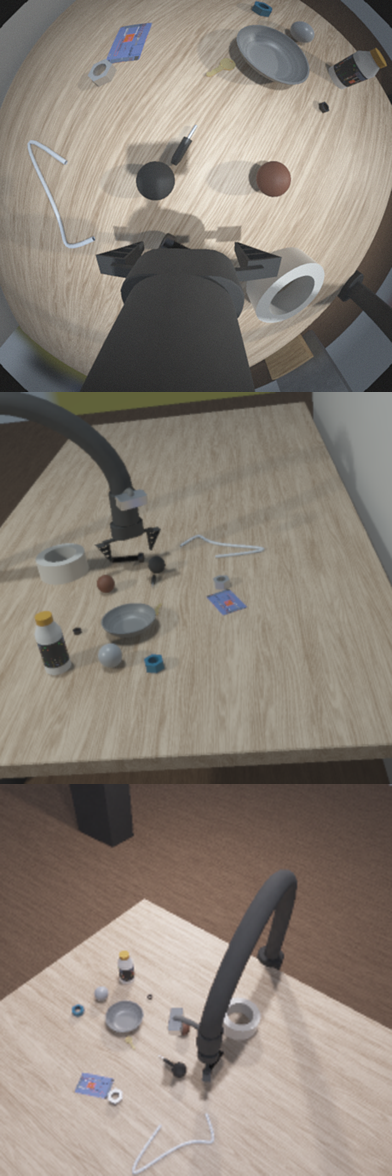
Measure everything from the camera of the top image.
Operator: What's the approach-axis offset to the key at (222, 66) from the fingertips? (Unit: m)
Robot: Roughly 0.020 m ahead of the tips.
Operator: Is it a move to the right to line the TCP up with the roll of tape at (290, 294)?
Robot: yes
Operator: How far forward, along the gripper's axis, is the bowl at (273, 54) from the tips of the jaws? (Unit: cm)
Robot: I'd say 2.1 cm.
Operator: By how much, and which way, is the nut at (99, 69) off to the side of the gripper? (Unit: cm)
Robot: Probably 12.2 cm to the left.
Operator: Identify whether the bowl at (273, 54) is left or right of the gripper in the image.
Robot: Right for the bowl at (273, 54).
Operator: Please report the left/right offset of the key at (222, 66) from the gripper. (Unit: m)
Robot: For the key at (222, 66): 0.040 m to the right.
